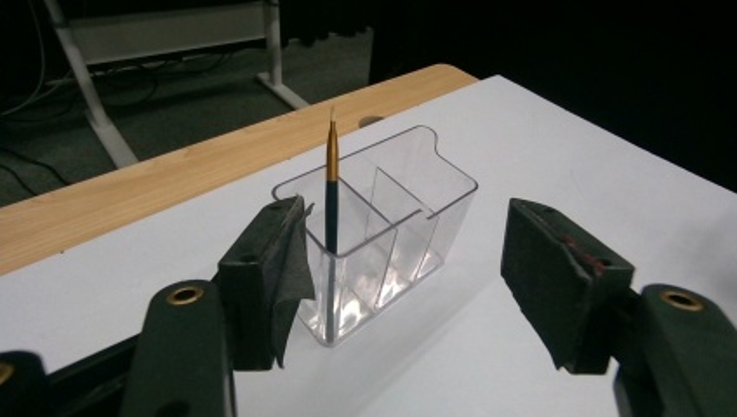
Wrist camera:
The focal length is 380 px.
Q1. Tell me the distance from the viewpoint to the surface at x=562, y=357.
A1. 7.6 centimeters from the camera.

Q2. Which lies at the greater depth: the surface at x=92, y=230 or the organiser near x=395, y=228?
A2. My answer is the surface at x=92, y=230.

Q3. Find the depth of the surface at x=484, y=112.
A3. It's about 50.3 centimeters away.

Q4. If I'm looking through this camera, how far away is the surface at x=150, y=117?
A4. Roughly 153.3 centimeters from the viewpoint.

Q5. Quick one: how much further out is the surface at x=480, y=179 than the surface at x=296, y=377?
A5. 16.5 centimeters behind.

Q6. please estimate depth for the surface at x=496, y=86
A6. The surface at x=496, y=86 sits about 56.1 centimeters away.

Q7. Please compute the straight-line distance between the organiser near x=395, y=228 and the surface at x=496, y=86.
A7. Best guess: 44.5 centimeters.

